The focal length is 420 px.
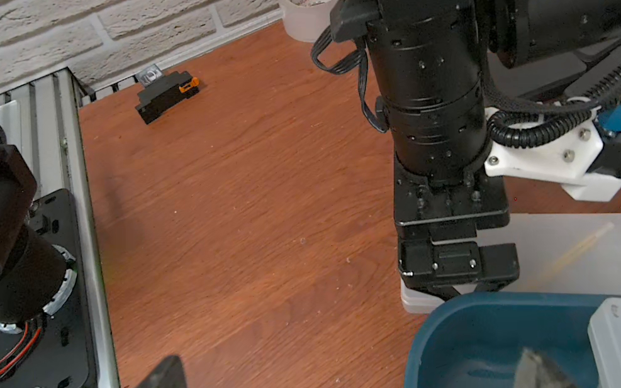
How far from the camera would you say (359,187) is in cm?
41.0

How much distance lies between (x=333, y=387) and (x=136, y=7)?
51.3 centimetres

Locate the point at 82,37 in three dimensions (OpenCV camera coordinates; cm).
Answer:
(-30.0, -19.7, 57.8)

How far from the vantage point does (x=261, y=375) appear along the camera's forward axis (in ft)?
1.113

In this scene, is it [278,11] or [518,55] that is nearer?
[518,55]

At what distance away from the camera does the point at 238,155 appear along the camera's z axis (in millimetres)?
462

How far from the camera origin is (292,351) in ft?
1.125

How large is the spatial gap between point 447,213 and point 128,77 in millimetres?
554

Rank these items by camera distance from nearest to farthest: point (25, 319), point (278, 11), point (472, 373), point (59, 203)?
point (472, 373) < point (25, 319) < point (59, 203) < point (278, 11)

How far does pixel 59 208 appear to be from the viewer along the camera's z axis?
45.1cm

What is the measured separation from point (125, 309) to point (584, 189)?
36.4 cm

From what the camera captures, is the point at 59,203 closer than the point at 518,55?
No

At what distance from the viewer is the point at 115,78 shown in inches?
25.02

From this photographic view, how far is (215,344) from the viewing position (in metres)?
0.359

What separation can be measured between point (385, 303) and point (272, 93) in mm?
270

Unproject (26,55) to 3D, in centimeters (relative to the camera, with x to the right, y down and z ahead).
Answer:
(-35.8, -17.0, 56.6)

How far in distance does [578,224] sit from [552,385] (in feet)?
0.970

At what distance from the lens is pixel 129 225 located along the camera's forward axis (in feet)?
1.439

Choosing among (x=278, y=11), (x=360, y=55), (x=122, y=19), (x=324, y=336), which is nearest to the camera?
(x=360, y=55)

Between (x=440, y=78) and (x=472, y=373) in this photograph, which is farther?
(x=472, y=373)

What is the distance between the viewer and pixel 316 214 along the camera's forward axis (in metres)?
0.404

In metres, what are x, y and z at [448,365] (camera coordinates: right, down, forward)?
(0.096, 0.108, 0.298)

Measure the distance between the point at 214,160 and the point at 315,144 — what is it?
10.8cm
